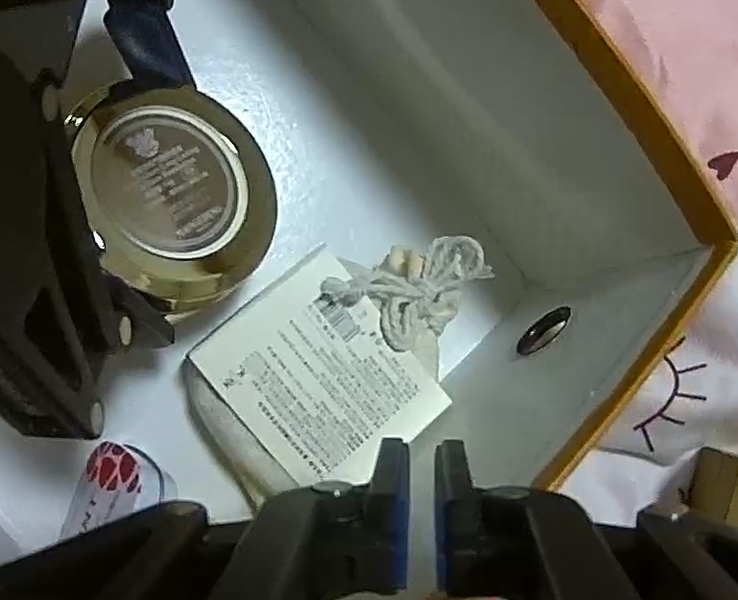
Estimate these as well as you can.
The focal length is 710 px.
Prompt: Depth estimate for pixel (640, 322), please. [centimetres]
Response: Approximately 18.0 cm.

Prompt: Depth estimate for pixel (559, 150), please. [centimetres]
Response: Approximately 21.0 cm.

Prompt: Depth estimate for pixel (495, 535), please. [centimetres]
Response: Approximately 10.2 cm.

